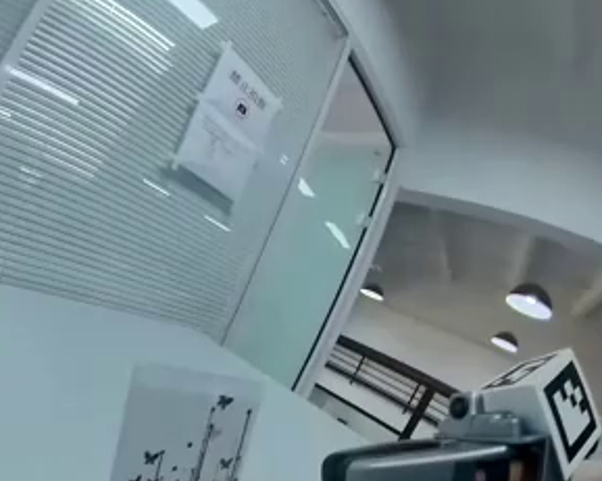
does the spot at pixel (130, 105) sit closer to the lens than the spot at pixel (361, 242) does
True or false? true
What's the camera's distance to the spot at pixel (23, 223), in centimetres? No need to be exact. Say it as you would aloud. sixty-one centimetres
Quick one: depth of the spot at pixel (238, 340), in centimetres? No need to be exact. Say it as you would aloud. one hundred forty centimetres
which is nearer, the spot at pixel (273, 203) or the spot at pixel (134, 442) the spot at pixel (134, 442)
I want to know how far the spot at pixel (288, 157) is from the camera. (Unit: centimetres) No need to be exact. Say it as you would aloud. one hundred forty-two centimetres
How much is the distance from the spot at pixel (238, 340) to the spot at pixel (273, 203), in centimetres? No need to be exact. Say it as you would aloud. sixty-four centimetres
